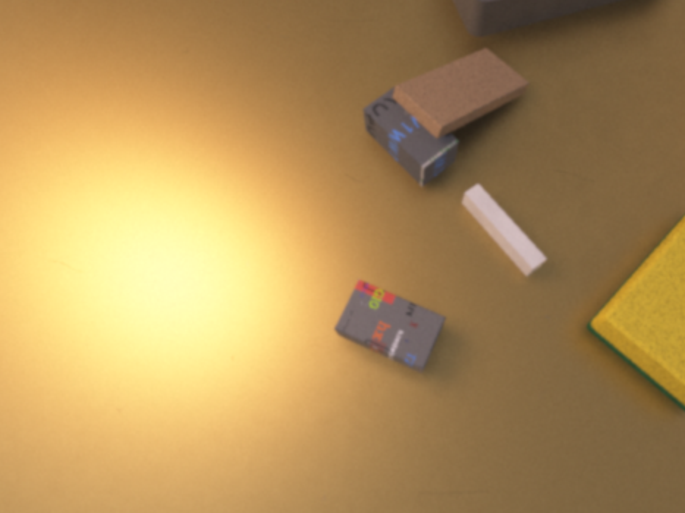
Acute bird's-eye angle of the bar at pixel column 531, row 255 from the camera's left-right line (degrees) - 56°
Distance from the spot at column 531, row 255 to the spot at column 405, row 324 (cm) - 9.1 cm
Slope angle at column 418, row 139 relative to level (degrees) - 0°
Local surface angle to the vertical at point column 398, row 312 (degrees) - 90°
